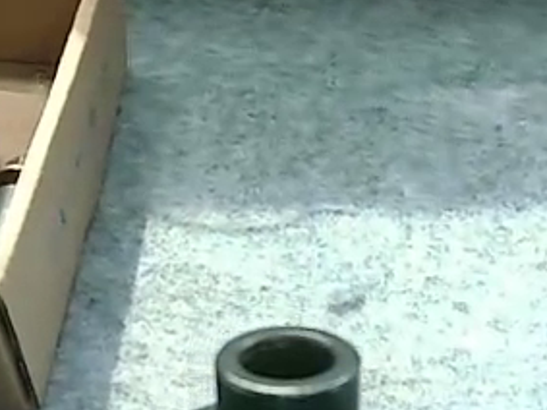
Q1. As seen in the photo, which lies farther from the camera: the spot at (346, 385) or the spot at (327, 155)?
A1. The spot at (327, 155).

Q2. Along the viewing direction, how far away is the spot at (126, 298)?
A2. 26.4 cm.

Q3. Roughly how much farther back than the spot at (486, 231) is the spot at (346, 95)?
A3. 4.9 cm.

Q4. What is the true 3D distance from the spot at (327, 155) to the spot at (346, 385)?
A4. 20.2 cm.

